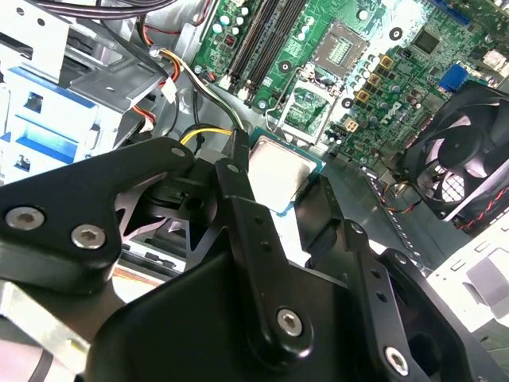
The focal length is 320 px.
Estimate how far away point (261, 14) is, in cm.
27.8
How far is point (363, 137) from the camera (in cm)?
34.4
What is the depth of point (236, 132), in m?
0.148
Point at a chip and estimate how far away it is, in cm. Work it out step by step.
Location: (426, 41)
Edge pixels: (417, 36), (435, 48)
Apparent span = sqrt((435 - 417)^2 + (48 - 36)^2) = 22 px
Real span ≈ 2.0 cm
Distance from the camera = focal length * real span / apparent span = 320 * 2.0 / 22 = 29.1 cm
